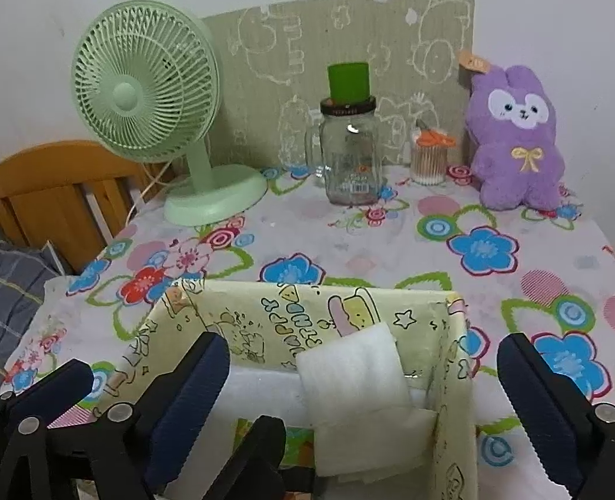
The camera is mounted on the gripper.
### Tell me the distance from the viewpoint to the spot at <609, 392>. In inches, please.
7.9 inches.

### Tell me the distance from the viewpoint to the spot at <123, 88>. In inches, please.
13.8 inches.

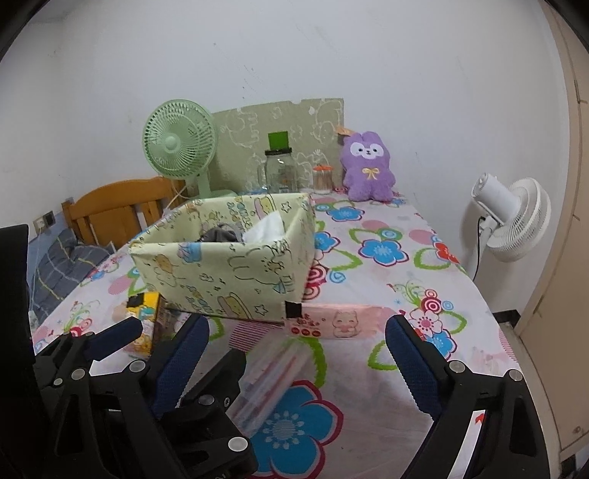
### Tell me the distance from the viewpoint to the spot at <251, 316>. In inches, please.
9.3 inches.

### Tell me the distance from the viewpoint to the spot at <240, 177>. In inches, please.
29.8 inches.

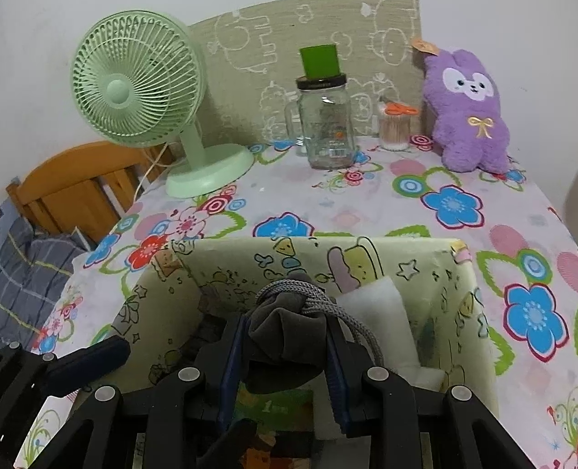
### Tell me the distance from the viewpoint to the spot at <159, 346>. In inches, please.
6.4 inches.

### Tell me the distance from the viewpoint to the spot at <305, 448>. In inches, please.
5.0 inches.

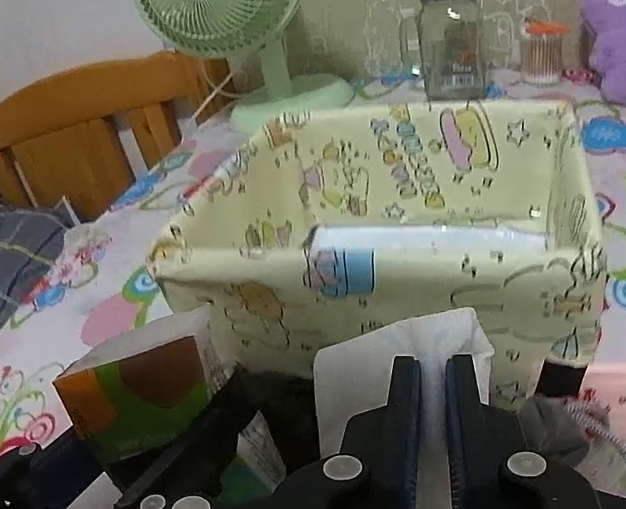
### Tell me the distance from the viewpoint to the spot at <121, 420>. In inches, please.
5.3 inches.

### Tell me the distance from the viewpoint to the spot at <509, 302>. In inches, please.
6.3 inches.

